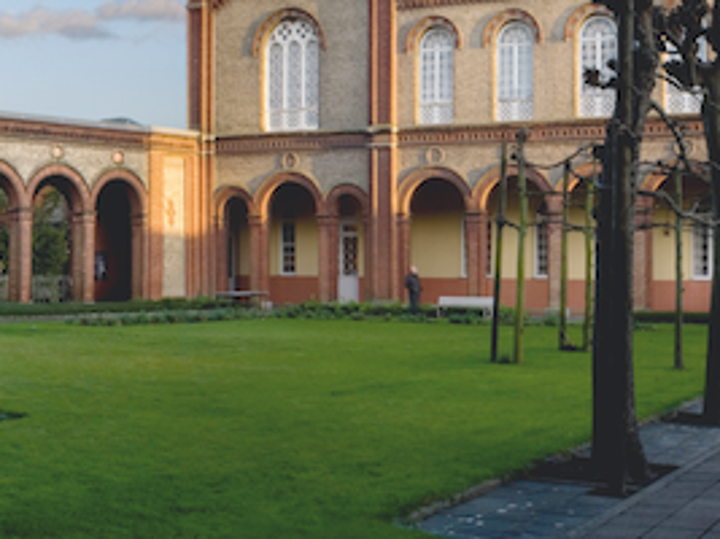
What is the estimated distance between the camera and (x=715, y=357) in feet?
44.4

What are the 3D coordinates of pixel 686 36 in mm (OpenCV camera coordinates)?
(3830, -2770, 14943)

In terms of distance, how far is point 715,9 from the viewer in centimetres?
1555

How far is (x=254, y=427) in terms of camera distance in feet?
38.7

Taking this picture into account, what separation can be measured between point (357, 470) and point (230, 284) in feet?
104

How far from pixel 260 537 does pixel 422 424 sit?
192 inches

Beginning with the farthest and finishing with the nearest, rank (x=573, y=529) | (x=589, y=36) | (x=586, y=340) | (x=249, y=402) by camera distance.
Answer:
(x=589, y=36)
(x=586, y=340)
(x=249, y=402)
(x=573, y=529)

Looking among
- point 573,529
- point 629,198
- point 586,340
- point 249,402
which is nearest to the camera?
point 573,529

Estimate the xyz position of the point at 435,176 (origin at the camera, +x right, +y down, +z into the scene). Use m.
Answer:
(2.19, -2.74, 36.59)

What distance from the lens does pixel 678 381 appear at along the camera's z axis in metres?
17.4

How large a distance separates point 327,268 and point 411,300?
13.2 feet

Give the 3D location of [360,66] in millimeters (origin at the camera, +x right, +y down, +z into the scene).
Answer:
(7, -6144, 37130)

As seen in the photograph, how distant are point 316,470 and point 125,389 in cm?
549

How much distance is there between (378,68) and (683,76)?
21901mm

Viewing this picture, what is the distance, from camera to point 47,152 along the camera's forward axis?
3473 centimetres

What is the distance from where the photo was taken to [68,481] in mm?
8822

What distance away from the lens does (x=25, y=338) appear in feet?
74.6

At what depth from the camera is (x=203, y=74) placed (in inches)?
1538

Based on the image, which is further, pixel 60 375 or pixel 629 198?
pixel 60 375

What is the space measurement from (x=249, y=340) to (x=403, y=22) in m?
15.8

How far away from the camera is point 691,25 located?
48.2 feet

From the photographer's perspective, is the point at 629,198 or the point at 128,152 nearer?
the point at 629,198
